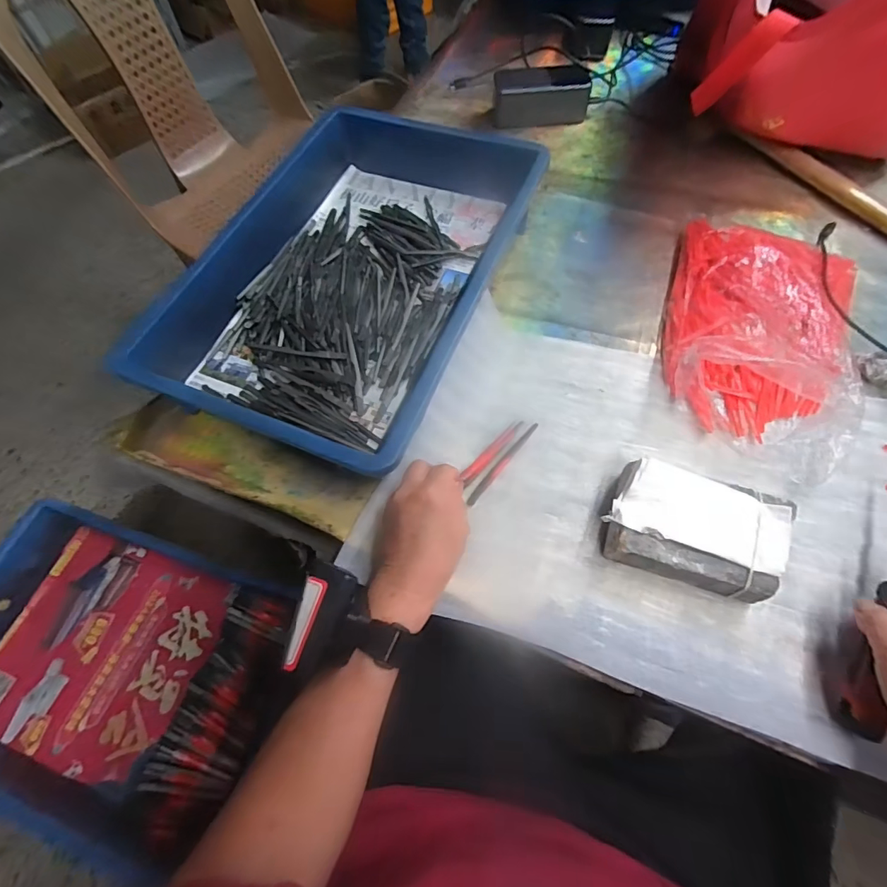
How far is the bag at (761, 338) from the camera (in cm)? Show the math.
Edge pixels: (795, 240), (795, 487)
True span: about 23.9 cm
Span in the image = 487 - 240 = 247 px
Focal length: about 460 px
Distance from the camera = focal length * true span / span in the image = 460 * 23.9 / 247 = 44.5 cm
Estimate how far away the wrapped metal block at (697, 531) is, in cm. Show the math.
Edge pixels: (604, 501), (788, 559)
True span: about 15.5 cm
Span in the image = sqrt((788 - 604)^2 + (559 - 501)^2) = 193 px
Distance from the camera = focal length * true span / span in the image = 460 * 15.5 / 193 = 36.9 cm
